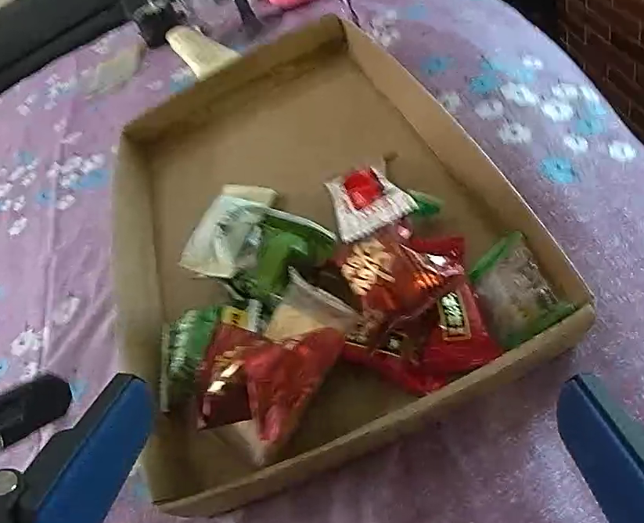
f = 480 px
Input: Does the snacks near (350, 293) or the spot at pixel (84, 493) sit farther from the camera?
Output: the snacks near (350, 293)
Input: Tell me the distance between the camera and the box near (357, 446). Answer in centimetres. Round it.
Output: approximately 18 cm
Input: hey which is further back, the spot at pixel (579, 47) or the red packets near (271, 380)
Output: the spot at pixel (579, 47)
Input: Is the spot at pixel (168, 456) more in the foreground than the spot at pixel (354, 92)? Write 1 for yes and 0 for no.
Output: 1
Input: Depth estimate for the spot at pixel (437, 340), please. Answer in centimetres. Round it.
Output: approximately 20 cm
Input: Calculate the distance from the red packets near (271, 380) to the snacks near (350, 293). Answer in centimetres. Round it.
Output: approximately 5 cm
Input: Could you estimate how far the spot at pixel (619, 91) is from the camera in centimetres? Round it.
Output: approximately 92 cm
